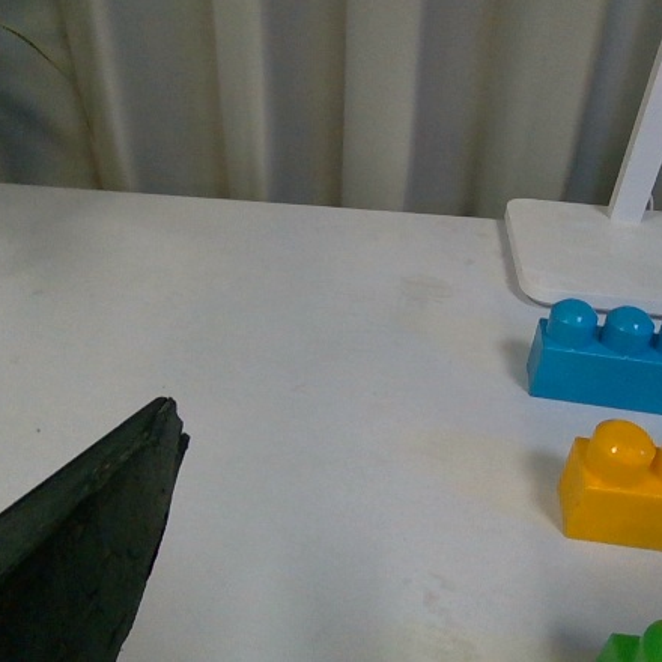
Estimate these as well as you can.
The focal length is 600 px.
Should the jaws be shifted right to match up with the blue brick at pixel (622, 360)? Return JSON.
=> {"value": true}
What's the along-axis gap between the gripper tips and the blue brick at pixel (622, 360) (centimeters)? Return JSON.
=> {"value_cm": 20.1}
